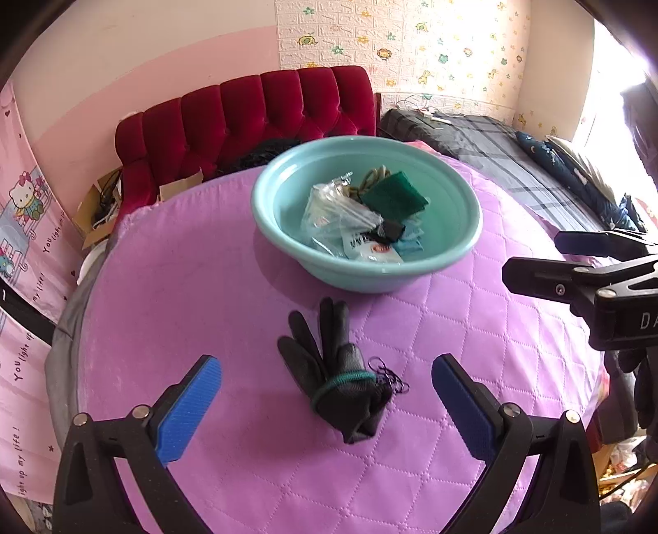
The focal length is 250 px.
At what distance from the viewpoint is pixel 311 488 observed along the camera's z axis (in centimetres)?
17.7

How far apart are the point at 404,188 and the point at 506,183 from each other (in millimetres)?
917

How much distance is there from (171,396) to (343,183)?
32.6 cm

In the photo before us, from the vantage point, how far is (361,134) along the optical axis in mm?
1097

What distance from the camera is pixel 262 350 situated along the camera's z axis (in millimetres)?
255

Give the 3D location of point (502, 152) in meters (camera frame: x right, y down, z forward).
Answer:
(1.032, -0.769, 1.048)

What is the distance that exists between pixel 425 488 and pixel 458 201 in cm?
32.7

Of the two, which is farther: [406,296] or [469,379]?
[406,296]

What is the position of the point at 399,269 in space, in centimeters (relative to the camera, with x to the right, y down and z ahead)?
(6.0, -1.2, 19.4)

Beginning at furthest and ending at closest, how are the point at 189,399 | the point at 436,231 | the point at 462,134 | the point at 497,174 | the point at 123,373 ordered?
the point at 462,134 → the point at 497,174 → the point at 436,231 → the point at 123,373 → the point at 189,399

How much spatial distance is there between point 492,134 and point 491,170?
0.652m

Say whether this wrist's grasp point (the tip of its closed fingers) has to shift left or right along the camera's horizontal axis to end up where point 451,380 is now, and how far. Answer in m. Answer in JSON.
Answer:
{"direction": "right", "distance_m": 0.053}

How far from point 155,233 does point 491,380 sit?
1.730 feet

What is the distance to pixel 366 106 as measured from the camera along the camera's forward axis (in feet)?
3.263

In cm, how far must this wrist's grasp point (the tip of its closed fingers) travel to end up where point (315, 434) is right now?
13.1

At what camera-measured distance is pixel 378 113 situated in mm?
1183

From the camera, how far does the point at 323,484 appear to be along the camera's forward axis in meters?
0.179

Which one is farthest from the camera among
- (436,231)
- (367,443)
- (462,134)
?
(462,134)

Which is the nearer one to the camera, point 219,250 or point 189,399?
point 189,399

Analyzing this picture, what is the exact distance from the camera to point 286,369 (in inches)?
9.64

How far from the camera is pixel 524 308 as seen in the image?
10.33 inches

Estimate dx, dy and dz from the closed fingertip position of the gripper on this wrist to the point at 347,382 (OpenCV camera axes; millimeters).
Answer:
(19, 46, 67)

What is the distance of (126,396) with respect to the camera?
0.209 metres

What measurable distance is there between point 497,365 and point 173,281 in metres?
0.424

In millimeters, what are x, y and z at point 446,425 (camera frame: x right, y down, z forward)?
(123, 142, 205)

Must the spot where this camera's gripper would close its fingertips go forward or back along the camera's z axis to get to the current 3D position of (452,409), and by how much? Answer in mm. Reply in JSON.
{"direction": "back", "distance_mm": 46}

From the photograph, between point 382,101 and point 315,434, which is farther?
point 382,101
